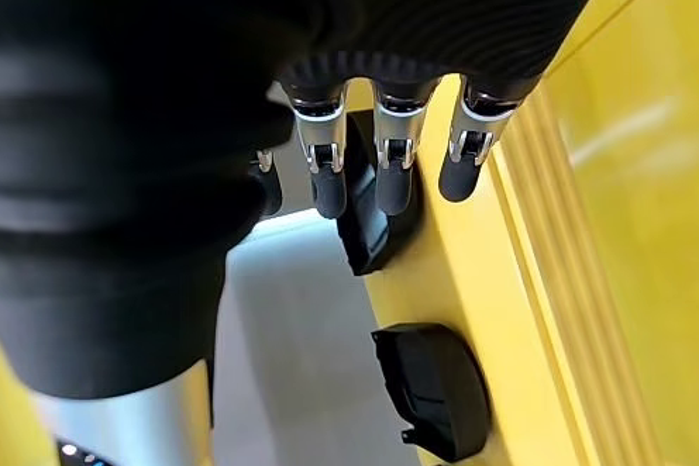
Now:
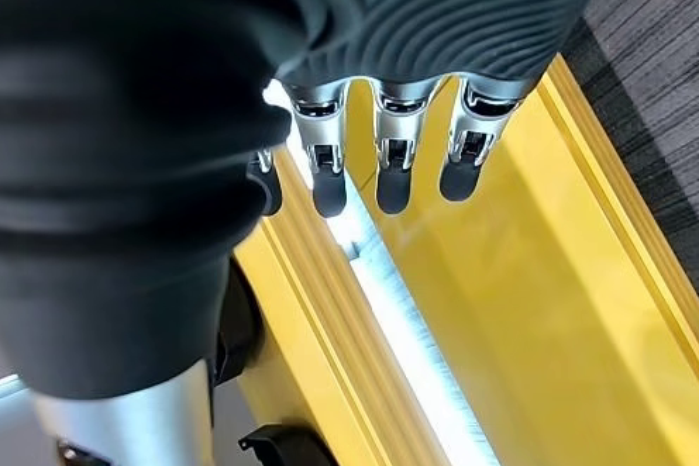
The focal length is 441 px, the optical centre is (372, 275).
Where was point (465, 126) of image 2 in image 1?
on the gripper
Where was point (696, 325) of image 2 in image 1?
out of view
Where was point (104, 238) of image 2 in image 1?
on the gripper
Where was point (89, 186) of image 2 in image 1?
on the gripper
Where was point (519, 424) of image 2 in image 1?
[661, 385]
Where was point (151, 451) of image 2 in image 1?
on the gripper
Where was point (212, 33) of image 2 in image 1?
on the gripper
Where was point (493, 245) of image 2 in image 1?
[695, 173]
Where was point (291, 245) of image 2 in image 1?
hidden
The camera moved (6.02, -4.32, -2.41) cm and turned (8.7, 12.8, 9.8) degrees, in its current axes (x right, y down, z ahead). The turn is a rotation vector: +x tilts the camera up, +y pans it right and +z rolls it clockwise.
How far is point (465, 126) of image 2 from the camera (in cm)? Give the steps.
Match in image 1: it moves with the camera, so can't triangulate
Depth by eye ≈ 13.5 cm
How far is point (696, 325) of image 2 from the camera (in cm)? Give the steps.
Match in image 1: out of view, so can't triangulate
Depth by eye ≈ 45.8 cm
